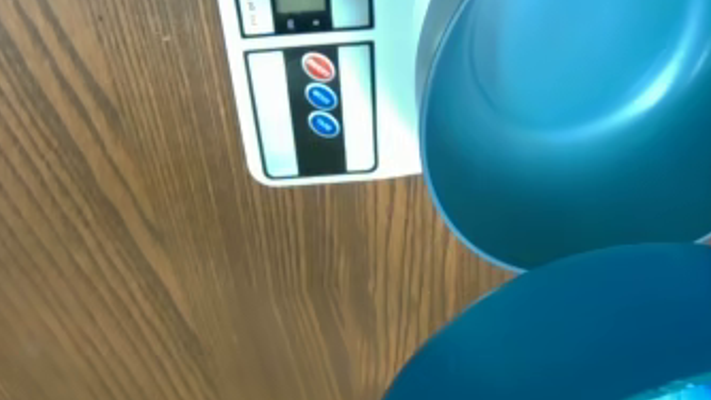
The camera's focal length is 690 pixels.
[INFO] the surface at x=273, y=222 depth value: 376 millimeters
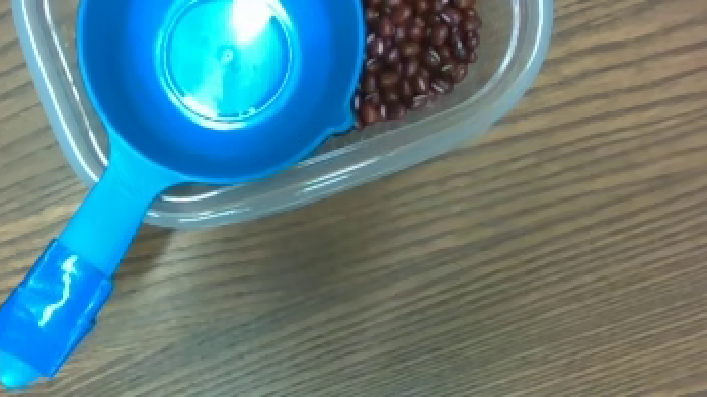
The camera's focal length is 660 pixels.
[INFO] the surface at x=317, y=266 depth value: 285 millimeters
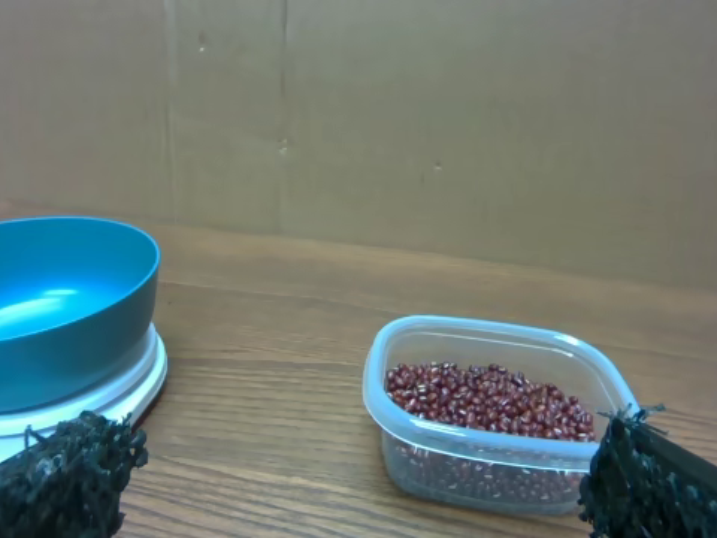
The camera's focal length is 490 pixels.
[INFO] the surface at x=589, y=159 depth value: 547 millimeters
